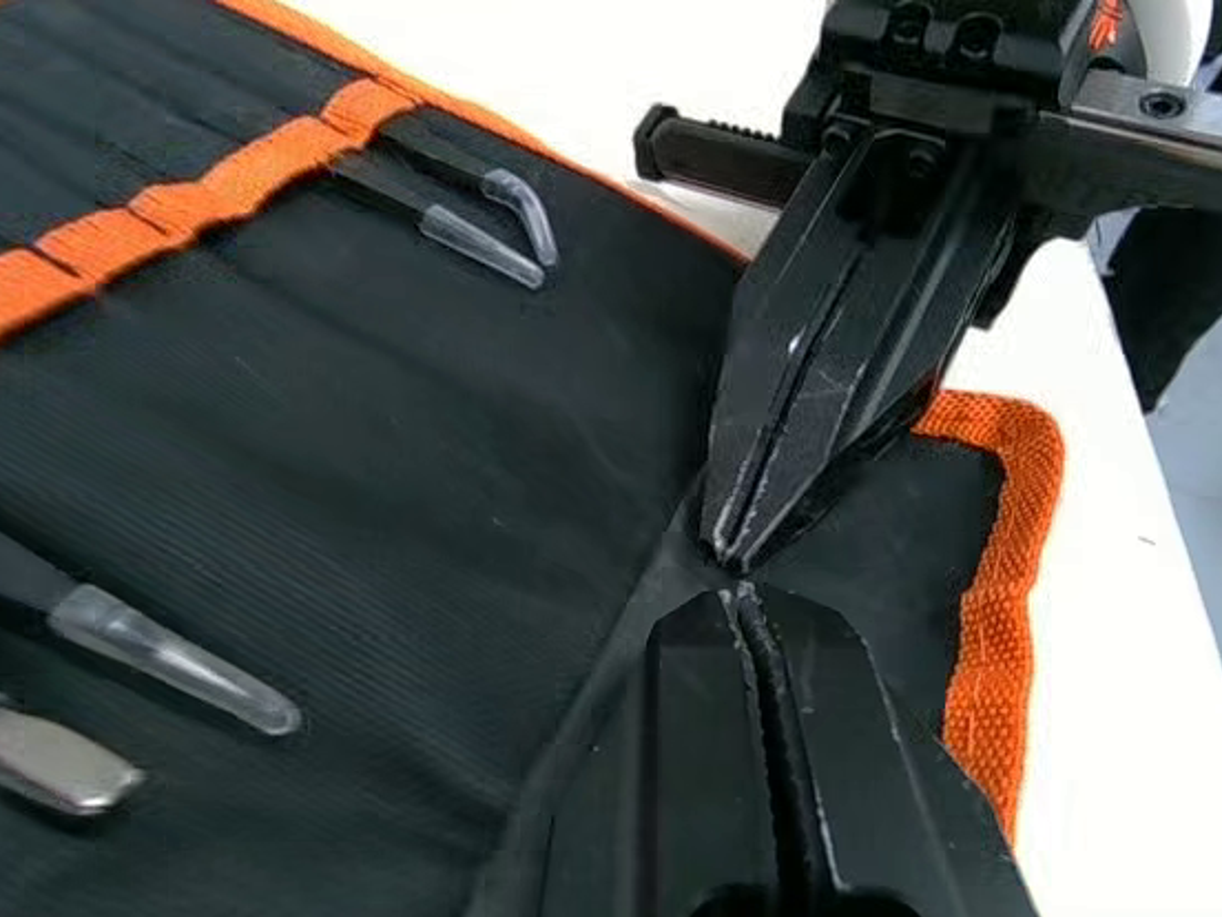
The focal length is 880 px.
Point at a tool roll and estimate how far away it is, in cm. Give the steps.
Pixel: (392, 475)
Edges: (3, 531), (694, 531)
Apparent size = 694 - 3 = 691 px
Physical size ~ 8.0 cm
Depth = focal length * physical size / apparent size = 880 * 8.0 / 691 = 10.2 cm
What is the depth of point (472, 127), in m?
0.18
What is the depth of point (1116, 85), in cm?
12.8
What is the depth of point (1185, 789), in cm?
12.0
